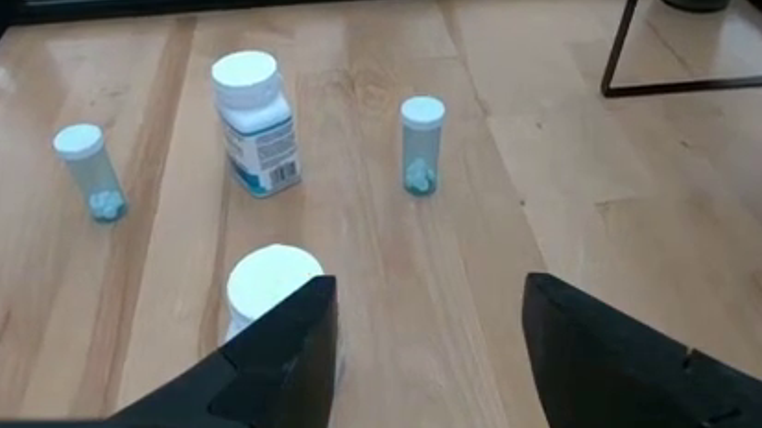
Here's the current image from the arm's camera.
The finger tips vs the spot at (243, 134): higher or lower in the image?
lower
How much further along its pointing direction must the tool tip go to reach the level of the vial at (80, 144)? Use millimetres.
236
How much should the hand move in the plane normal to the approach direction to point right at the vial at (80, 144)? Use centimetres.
left: 18.0; down: 3.8
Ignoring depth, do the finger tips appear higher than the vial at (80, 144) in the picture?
no
